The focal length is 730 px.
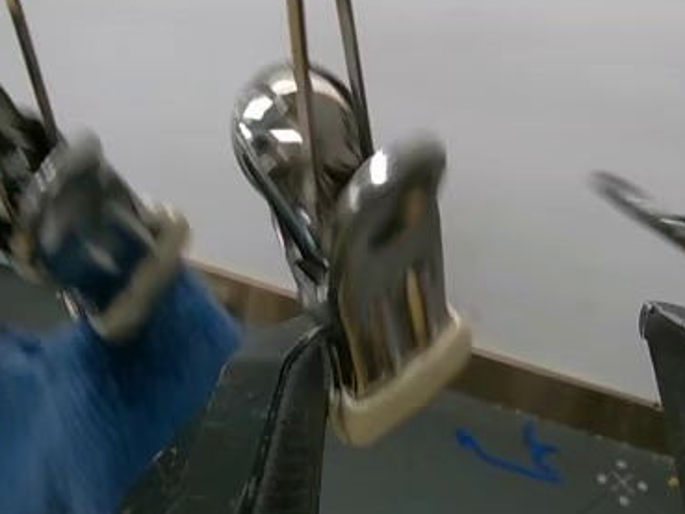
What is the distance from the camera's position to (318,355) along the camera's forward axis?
95 mm

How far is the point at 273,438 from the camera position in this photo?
7.4 cm

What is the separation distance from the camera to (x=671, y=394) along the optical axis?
9.2 centimetres

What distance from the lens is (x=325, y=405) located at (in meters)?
0.105

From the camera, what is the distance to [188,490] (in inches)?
2.72

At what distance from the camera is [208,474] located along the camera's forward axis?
0.070m

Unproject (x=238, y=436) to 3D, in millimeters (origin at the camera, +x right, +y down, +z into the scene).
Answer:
(-10, 18, 74)

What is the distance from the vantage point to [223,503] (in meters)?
0.067

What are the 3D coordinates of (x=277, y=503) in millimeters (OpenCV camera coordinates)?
(-6, 24, 72)

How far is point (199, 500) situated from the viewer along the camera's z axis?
68 millimetres

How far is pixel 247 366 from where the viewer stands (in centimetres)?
8.6
